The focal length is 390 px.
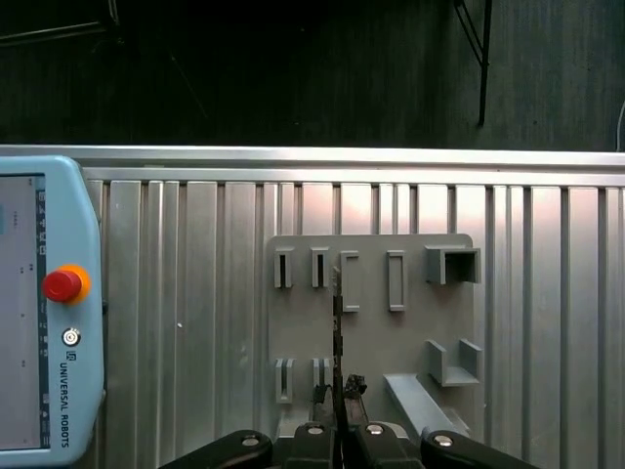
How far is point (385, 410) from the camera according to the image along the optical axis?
15.32 inches

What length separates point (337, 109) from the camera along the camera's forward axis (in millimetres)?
1217

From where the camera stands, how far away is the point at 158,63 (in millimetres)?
1221

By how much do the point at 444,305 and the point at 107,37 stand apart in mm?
1346

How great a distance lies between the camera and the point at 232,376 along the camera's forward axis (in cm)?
39.4

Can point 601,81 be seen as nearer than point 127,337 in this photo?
No

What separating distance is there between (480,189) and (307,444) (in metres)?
0.36

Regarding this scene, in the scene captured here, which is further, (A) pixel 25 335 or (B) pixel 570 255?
(B) pixel 570 255

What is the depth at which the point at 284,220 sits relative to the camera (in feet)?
1.30

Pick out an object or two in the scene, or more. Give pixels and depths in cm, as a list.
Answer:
- ribbed desk (196,294): 39.5 cm
- grey holder plate (391,337): 38.8 cm

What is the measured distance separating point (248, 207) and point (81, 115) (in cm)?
111.6

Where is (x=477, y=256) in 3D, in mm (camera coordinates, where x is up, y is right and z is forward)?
(-15, 152, 354)

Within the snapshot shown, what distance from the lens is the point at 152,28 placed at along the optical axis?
4.021 ft

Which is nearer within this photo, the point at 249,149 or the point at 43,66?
the point at 249,149

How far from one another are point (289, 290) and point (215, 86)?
3.369ft

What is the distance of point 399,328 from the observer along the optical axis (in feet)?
1.27

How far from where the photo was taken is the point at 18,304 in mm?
364

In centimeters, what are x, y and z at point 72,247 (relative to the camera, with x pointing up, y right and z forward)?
(-0.8, -22.3, 36.0)
